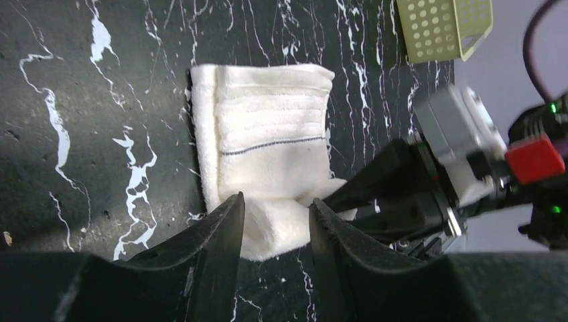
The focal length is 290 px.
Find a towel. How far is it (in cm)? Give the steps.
Pixel: (259, 105)
Edge pixels: (260, 67), (279, 254)
Span in the image = √((279 - 260)² + (254 - 67)²) = 188 px
Physical span ≈ 15.9 cm
Depth = focal length · physical span / span in the image = 290 · 15.9 / 188 = 24.5 cm
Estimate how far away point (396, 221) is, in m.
0.22
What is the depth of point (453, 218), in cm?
20.0
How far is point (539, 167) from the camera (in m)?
0.14
